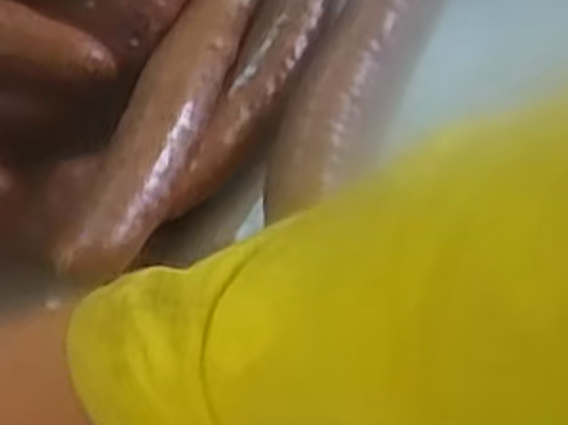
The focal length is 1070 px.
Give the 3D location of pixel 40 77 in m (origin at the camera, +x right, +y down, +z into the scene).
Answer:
(-0.117, -0.065, 0.506)

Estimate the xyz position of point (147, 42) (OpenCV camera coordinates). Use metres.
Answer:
(-0.069, -0.086, 0.533)

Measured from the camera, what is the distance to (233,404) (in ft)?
1.030

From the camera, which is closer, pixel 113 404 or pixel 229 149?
pixel 113 404

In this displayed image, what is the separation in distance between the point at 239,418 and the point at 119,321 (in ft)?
0.185

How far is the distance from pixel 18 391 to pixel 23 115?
19.5 cm

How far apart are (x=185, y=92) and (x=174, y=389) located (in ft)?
0.697

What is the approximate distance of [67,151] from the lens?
0.532 metres

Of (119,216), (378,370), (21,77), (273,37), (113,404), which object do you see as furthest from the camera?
(273,37)

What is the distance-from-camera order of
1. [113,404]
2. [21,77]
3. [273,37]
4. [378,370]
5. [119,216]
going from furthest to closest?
1. [273,37]
2. [21,77]
3. [119,216]
4. [113,404]
5. [378,370]

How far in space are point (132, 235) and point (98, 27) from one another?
13.1cm

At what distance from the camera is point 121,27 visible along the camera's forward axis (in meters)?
0.529

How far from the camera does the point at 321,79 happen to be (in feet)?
1.821

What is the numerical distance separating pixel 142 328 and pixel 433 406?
0.106 meters

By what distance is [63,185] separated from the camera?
49.5 cm

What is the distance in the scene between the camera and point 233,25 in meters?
0.565

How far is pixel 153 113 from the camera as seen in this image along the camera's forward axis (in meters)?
0.482

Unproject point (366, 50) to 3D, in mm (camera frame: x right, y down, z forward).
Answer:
(45, -87, 571)

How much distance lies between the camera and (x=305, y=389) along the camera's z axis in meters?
0.294

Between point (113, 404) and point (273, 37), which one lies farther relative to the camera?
point (273, 37)

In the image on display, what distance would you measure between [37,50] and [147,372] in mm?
223

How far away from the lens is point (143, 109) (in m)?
0.481
